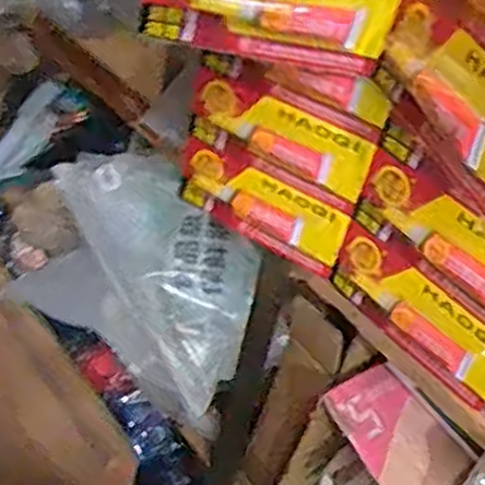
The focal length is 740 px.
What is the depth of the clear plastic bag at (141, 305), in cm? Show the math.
Edge pixels: (55, 166), (211, 437)
Real span: about 30.0 cm
Span in the image = sqrt((211 - 55)^2 + (437 - 166)^2) = 313 px
Distance from the camera = focal length * real span / span in the image = 740 * 30.0 / 313 = 70.9 cm
